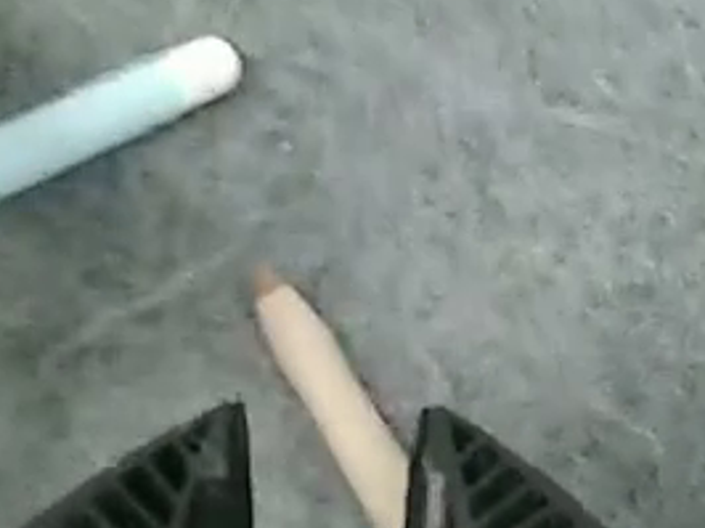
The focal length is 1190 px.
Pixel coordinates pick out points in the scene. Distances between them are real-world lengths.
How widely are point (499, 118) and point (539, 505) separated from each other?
14.8cm

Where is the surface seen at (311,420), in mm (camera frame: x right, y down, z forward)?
(-8, 29, 225)

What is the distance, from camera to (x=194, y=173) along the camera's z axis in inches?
9.14

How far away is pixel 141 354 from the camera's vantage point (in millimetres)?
222

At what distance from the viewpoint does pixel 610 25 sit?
261 millimetres

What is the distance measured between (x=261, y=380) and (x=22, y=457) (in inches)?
1.75

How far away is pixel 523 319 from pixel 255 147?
6.3cm

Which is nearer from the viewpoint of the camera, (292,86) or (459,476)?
(459,476)

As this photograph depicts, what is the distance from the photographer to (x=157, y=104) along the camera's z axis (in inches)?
8.87

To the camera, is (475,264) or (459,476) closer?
(459,476)

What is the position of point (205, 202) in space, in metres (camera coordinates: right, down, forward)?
(-0.029, -0.012, 0.231)

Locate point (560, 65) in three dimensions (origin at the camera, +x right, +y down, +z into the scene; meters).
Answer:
(0.045, -0.043, 0.255)

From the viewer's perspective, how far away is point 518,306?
0.784 feet

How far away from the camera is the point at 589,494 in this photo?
23.3cm

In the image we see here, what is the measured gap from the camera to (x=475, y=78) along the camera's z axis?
25.1 centimetres

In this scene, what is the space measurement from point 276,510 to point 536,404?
5.5 cm

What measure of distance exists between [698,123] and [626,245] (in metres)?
0.034

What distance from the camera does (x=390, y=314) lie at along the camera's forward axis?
0.765 feet

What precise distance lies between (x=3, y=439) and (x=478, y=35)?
126 mm

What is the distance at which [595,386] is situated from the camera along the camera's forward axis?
238 mm

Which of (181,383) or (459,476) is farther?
(181,383)
